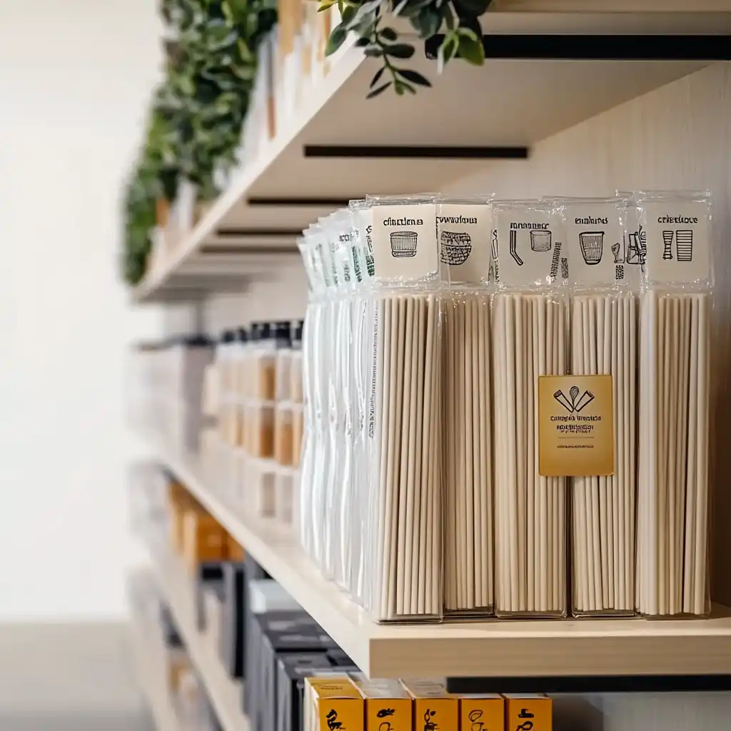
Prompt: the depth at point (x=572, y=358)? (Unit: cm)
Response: 114.0 cm

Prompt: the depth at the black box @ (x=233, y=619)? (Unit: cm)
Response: 217.3 cm

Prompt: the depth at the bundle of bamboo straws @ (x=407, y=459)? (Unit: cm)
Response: 111.9 cm

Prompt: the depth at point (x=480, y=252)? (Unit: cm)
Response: 113.6 cm

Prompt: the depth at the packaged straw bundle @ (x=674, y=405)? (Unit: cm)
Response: 113.7 cm

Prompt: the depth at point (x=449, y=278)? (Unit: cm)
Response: 113.3 cm

